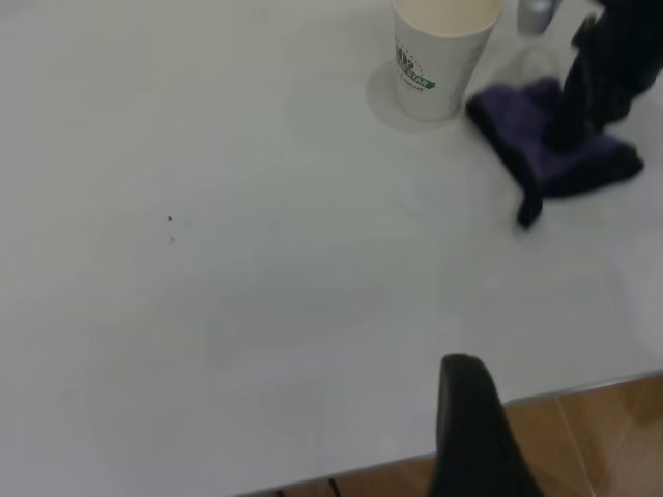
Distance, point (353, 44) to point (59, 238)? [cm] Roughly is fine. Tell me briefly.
33 centimetres or so.

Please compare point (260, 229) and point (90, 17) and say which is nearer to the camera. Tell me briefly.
Point (260, 229) is nearer the lens.

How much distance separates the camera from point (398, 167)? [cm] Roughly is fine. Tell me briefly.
That's 56 centimetres.

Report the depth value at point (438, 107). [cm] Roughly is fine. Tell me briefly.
I'd say 55 centimetres.

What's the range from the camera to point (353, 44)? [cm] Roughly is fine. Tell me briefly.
I'd say 62 centimetres.

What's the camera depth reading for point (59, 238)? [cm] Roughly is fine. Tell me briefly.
54 centimetres, roughly.

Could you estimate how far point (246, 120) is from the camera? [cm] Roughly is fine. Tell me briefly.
Roughly 59 centimetres from the viewpoint.

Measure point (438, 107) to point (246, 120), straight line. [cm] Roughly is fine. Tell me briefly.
Roughly 18 centimetres in a straight line.

